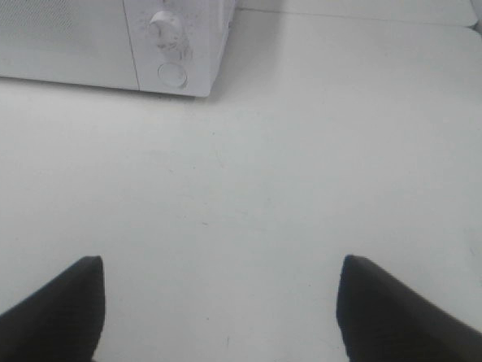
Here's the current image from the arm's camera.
Needed: the hand-frame displacement taking the fingertips to the round button at [171, 73]. In inches, please.

left 2.1; up 0.6; forward 16.2

